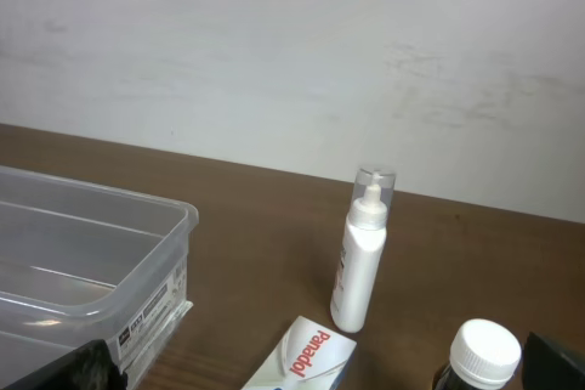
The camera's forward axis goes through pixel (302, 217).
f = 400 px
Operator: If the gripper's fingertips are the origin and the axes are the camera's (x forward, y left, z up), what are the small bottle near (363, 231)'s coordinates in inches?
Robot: 8.1, -1.8, 0.9
